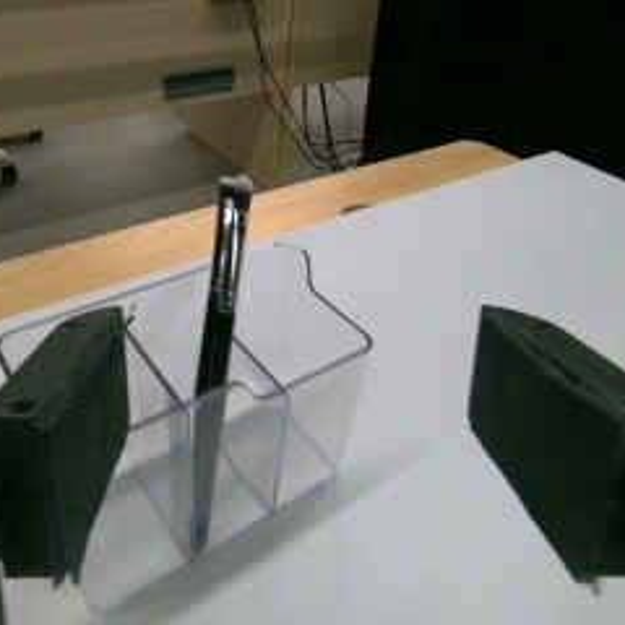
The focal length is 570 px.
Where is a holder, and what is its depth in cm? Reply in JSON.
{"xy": [285, 397], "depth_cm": 20.1}
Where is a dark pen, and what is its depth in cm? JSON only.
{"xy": [235, 188], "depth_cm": 21.7}
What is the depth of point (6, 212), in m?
1.62
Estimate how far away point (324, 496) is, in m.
0.26
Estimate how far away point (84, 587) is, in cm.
20.5
